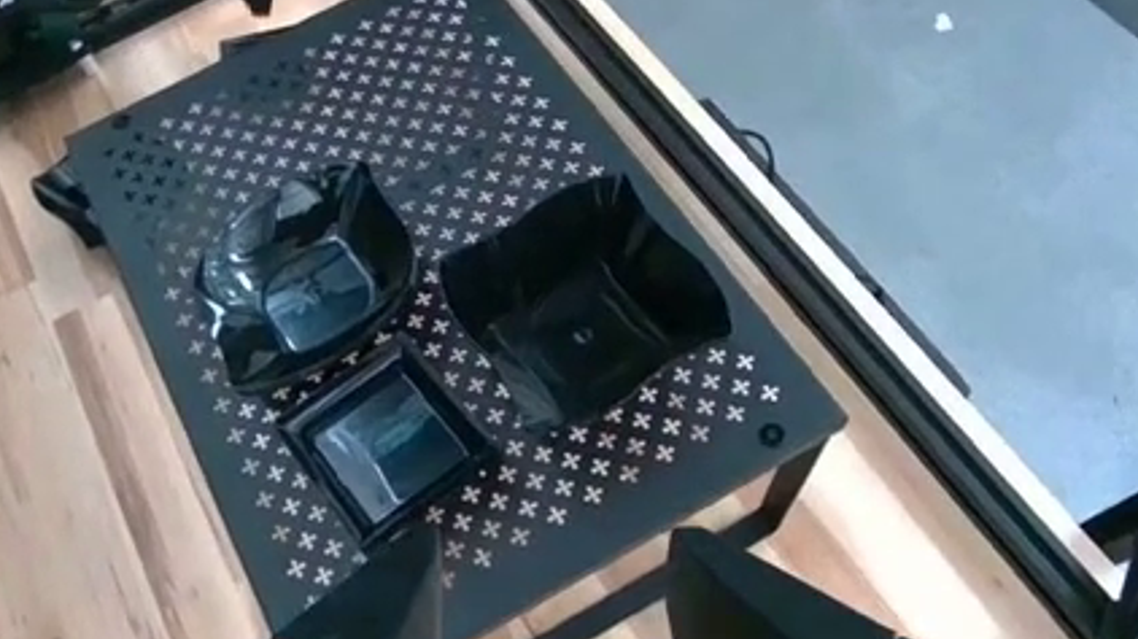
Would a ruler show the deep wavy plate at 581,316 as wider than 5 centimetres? yes
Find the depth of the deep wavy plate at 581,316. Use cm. The range from the camera to the deep wavy plate at 581,316 is 35.5 centimetres.
